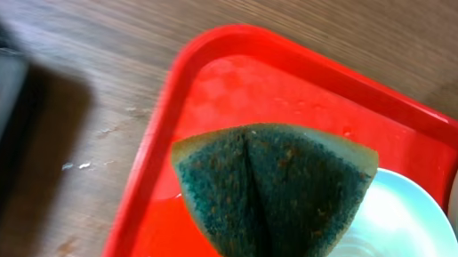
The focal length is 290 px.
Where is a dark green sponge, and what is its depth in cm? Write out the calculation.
Location: (276, 178)
Endpoints: (187, 204), (358, 204)
Span in pixels = 358 − 187 = 171 px
Physical span ≈ 4.1 cm
Depth = focal length × physical span / span in pixels = 290 × 4.1 / 171 = 7.0 cm
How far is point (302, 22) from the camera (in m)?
0.21
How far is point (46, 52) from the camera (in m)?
0.17
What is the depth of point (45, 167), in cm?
16.5
